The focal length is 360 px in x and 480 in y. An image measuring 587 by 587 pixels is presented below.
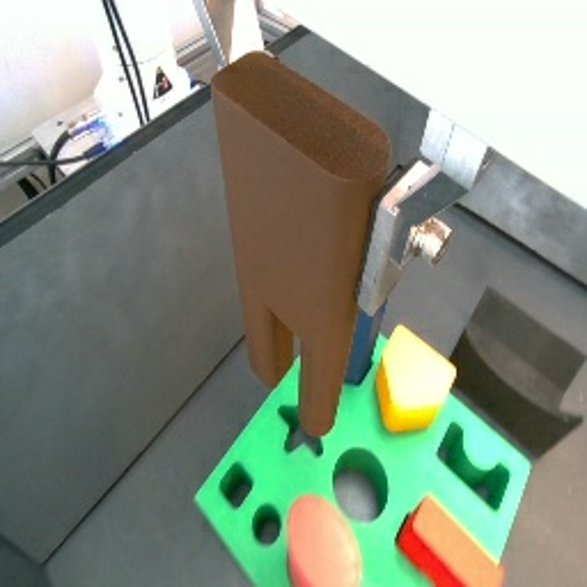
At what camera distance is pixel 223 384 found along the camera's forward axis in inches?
17.42

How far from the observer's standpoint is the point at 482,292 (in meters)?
0.50

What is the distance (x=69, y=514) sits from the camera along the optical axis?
36.0 centimetres

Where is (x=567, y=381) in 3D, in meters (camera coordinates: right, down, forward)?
(0.333, 0.077, 0.422)

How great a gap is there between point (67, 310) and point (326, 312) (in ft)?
1.04

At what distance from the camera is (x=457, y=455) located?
1.207ft

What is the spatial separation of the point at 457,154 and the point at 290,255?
0.07m

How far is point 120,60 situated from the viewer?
0.49 meters

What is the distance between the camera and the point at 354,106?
0.57 meters

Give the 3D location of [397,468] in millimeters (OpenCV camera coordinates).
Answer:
(107, 125, 343)

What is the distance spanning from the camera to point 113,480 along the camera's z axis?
38.2cm

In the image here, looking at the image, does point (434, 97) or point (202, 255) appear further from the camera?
point (202, 255)

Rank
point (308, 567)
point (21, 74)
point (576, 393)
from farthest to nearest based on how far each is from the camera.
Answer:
point (21, 74)
point (576, 393)
point (308, 567)

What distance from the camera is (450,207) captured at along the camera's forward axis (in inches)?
23.05

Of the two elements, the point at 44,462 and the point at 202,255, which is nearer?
the point at 44,462

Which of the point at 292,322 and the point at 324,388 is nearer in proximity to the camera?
the point at 292,322

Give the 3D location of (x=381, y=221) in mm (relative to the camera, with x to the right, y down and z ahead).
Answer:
(28, -17, 106)

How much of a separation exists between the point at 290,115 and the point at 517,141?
0.228 feet

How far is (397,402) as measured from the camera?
320 mm

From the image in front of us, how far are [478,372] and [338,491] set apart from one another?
0.606ft

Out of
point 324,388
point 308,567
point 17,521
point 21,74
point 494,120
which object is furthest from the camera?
point 21,74

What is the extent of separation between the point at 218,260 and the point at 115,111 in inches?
10.95

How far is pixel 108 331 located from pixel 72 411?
6.9cm
